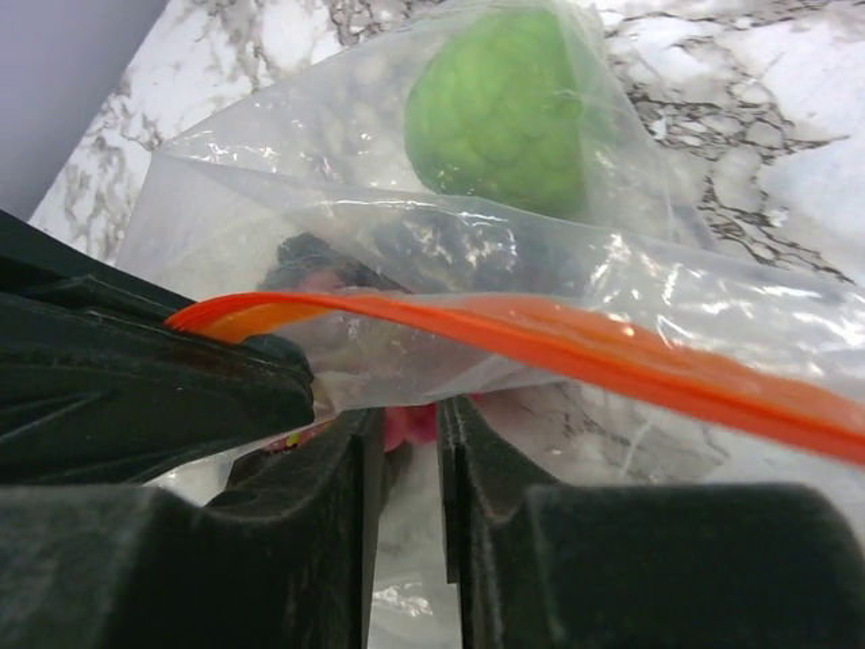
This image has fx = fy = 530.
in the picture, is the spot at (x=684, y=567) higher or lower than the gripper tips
lower
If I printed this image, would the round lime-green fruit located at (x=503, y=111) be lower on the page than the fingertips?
no
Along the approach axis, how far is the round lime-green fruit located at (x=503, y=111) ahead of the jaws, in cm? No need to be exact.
around 8 centimeters
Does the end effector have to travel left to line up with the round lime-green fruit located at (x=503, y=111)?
no
